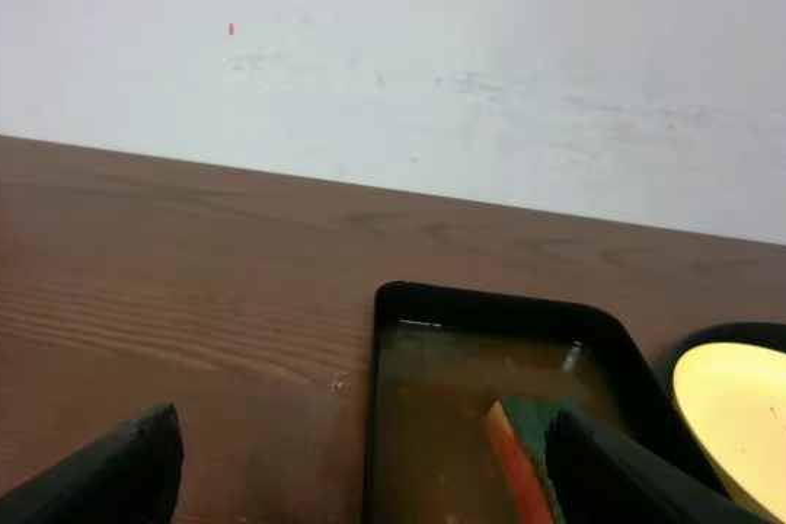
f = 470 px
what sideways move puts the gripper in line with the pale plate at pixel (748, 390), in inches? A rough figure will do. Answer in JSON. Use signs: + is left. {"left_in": -11}
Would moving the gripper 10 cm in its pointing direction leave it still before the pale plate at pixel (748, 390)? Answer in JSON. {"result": true}
